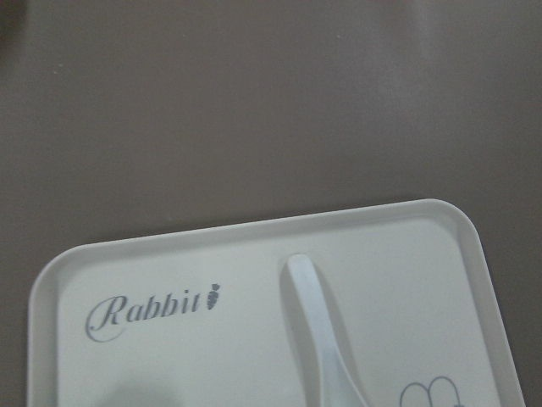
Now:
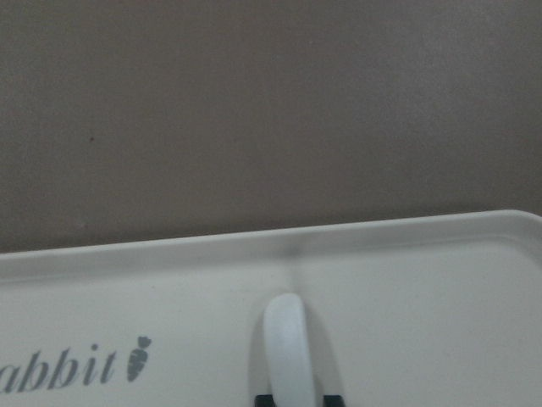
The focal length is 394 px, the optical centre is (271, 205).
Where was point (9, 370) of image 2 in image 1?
[137, 308]
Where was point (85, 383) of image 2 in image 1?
[183, 312]
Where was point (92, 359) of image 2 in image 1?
[186, 298]
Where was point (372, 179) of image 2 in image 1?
[347, 183]
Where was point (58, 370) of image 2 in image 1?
[166, 305]
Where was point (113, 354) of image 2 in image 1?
[198, 294]
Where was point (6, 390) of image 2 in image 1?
[136, 319]
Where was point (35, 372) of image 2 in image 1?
[152, 308]
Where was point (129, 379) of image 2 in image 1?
[209, 308]
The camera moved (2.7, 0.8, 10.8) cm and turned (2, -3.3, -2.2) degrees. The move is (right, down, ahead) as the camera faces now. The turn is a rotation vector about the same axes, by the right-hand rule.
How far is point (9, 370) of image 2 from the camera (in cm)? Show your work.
Same point in image 1: (137, 308)
Lens distortion: small
With the camera's turn undone = (137, 308) rotated by (-2, 3.3, 2.2) degrees = (157, 316)
Shift in x = 157 - 9 = 148 px
Pixels from centre = 157 - 271 = -114 px
Depth = (focal length × move right - pixels from centre × move ahead) / shift = (394 × 2.7 - (-114) × 10.8) / 148 = (1063.8 - (-1231.2)) / 148 = 2295 / 148 = 15.5 cm
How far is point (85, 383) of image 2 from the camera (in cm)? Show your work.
Same point in image 1: (183, 312)
Lens distortion: small
With the camera's turn undone = (183, 312) rotated by (-2, 3.3, 2.2) degrees = (202, 323)
Shift in x = 202 - 85 = 117 px
Pixels from centre = 202 - 271 = -69 px
Depth = (focal length × move right - pixels from centre × move ahead) / shift = (394 × 2.7 - (-69) × 10.8) / 117 = (1063.8 - (-745.2)) / 117 = 1809 / 117 = 15.5 cm
